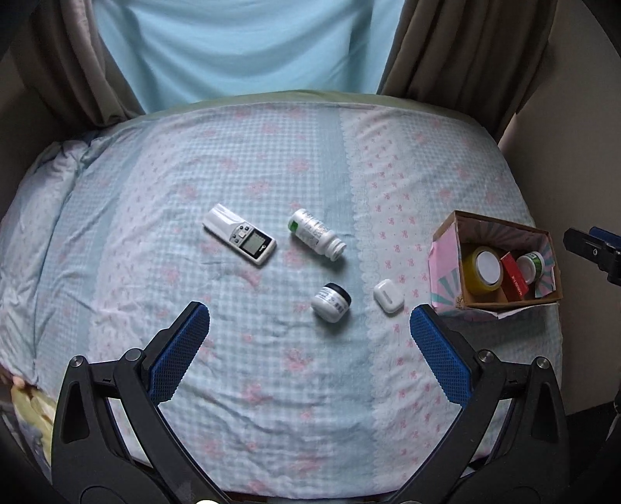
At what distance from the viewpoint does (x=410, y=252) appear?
0.444m

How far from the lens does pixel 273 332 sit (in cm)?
37.5

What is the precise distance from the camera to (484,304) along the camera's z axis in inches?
11.56

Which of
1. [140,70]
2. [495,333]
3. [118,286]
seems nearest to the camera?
[495,333]

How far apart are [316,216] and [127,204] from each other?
48.7 centimetres

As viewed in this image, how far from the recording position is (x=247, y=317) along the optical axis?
383 millimetres

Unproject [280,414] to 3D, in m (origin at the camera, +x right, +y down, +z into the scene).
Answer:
(-0.050, 0.285, 0.305)

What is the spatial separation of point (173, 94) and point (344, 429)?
1300mm

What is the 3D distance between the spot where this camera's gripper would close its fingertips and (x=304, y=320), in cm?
27.6

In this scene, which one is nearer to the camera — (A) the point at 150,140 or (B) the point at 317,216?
(B) the point at 317,216

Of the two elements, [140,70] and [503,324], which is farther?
[140,70]

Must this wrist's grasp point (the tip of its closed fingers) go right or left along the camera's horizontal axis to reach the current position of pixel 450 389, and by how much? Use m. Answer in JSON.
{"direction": "right", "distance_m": 0.052}

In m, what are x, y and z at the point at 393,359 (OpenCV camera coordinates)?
(0.140, 0.208, 0.353)

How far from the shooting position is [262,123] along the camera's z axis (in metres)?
0.598

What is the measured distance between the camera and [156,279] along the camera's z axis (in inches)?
15.83

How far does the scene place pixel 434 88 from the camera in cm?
67.3

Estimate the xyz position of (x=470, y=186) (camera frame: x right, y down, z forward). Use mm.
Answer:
(420, -135, 519)

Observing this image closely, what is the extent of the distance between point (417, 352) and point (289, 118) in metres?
0.638

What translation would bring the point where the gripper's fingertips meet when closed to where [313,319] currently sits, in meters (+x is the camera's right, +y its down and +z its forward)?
(0.004, 0.104, 0.257)

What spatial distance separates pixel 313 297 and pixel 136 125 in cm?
84.7

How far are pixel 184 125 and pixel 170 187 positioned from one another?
0.246 metres

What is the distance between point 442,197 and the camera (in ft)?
1.642

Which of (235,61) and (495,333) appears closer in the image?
(495,333)

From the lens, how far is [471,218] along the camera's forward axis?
372 mm

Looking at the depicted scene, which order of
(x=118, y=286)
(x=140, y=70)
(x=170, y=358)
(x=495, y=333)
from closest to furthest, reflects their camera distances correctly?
(x=170, y=358)
(x=495, y=333)
(x=118, y=286)
(x=140, y=70)

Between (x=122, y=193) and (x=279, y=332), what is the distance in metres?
0.553

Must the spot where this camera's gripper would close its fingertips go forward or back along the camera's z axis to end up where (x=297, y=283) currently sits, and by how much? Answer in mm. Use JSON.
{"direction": "forward", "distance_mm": 284}
